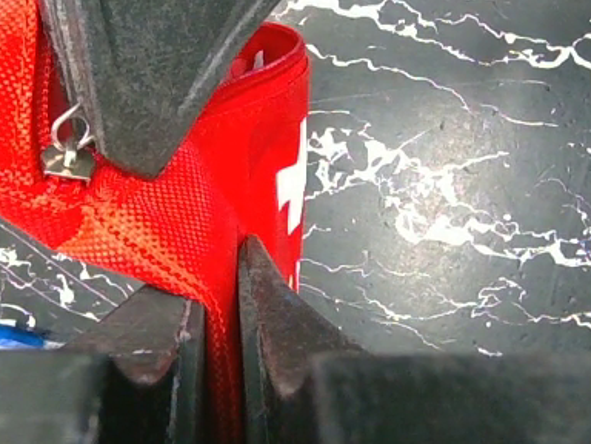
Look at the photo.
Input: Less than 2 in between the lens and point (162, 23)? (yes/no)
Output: no
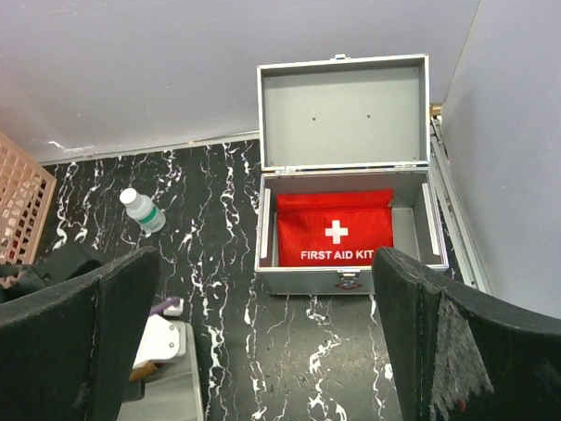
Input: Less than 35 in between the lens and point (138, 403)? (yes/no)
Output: yes
